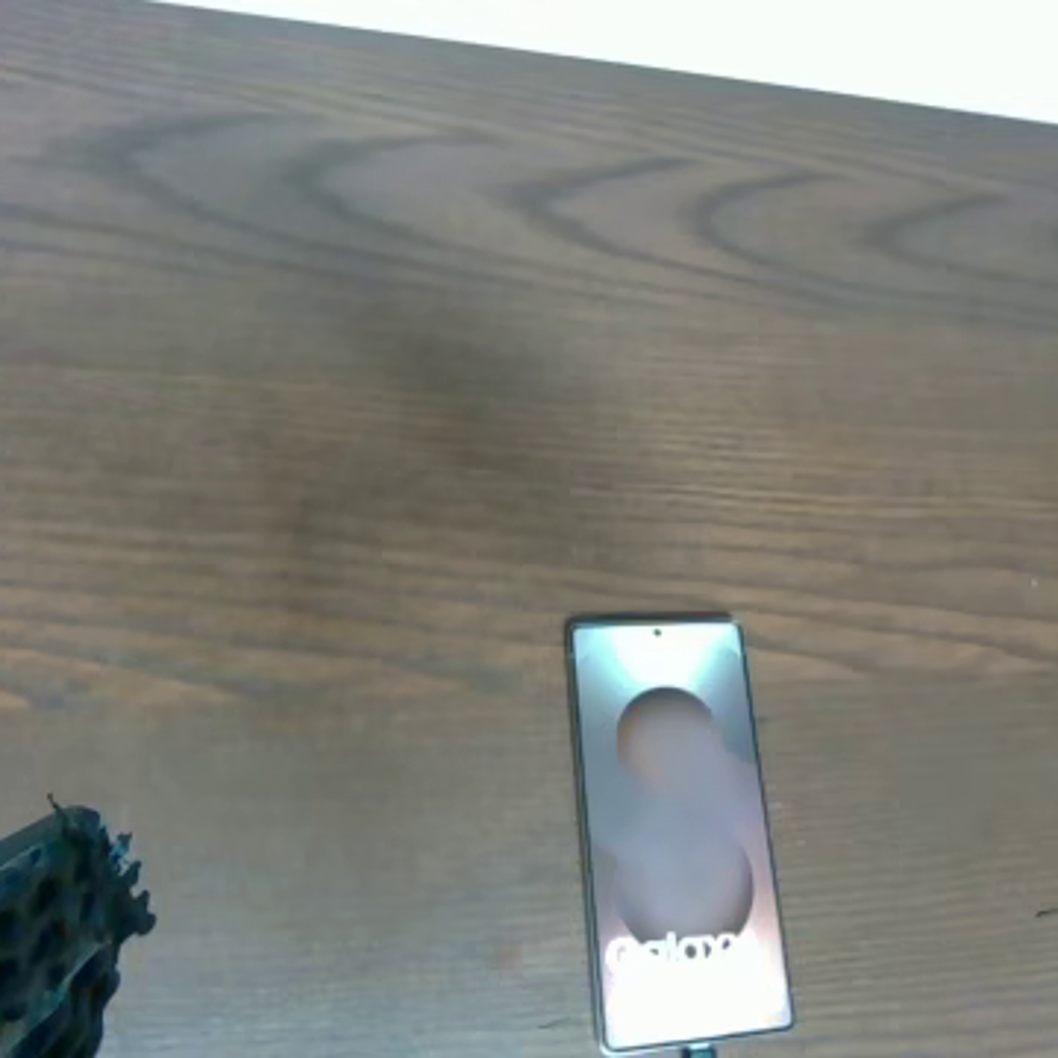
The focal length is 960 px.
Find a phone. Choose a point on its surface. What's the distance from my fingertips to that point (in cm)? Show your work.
Where the fingertips would meet: at (569, 867), depth ~ 9.5 cm
Phone: at (692, 983), depth ~ 35.9 cm
Forward = object depth - fingertip depth = 35.9 - 9.5 = 26.4 cm
Right of the fingertips ~ 4.4 cm
Down from the fingertips ~ 13.7 cm
Straight-line distance = sqrt(forward**2 + right**2 + down**2) = sqrt(26.4**2 + 4.4**2 + 13.7**2) = 30.1 cm
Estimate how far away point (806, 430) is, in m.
0.472
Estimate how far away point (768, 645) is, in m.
0.425
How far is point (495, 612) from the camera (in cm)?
39.9
